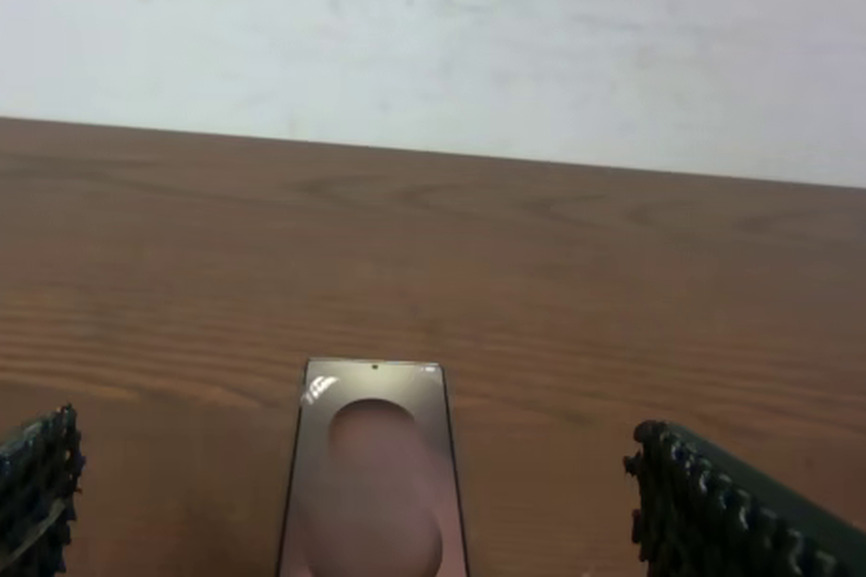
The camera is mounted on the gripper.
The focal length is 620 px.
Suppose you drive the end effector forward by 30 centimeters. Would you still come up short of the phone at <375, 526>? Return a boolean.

false

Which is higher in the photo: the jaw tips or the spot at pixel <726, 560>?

the jaw tips

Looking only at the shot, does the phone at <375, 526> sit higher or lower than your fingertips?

lower

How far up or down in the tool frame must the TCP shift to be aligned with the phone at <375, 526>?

down: 15.4 centimeters

